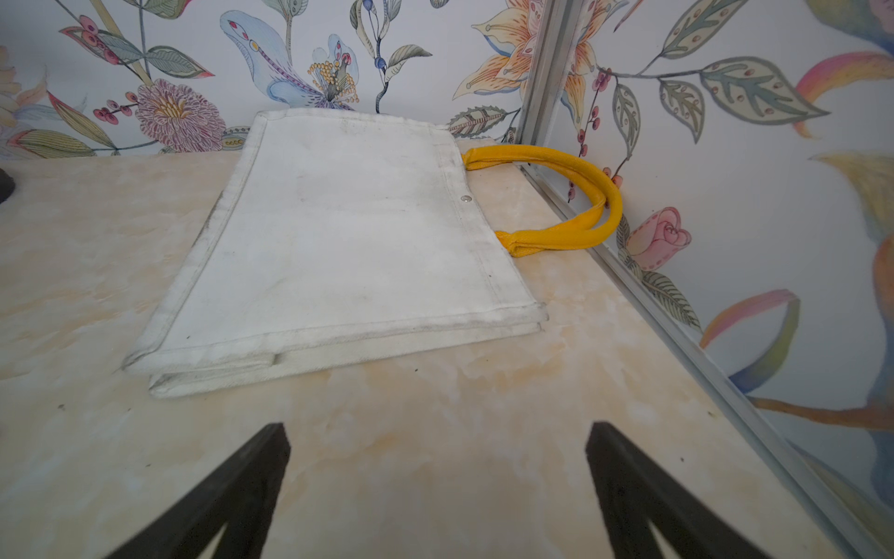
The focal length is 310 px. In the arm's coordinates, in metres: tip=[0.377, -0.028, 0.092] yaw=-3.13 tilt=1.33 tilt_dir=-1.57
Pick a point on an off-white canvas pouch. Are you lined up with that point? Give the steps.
Off-white canvas pouch: pixel (339, 232)
Where the gripper would land, going straight down: (428, 521)
Error right in the picture: about -0.084 m
Error up in the picture: about 0.187 m
Picture right, in the arm's axes = (cos(yaw), sin(yaw)) = (cos(-3.13), sin(-3.13)) = (-1.000, -0.012)
Picture up, in the arm's axes = (-sin(yaw), cos(yaw)) = (0.012, -1.000)
Move = error right * picture right + error up * picture up = -0.084 * (-1.000, -0.012) + 0.187 * (0.012, -1.000) = (0.086, -0.186) m
Target = tip + move = (0.377, -0.028) + (0.086, -0.186) = (0.463, -0.214) m
Distance to move = sqrt(0.086^2 + (-0.186)^2) = 0.205 m
Lined up (within 0.02 m)? 0.205 >= 0.02, so no
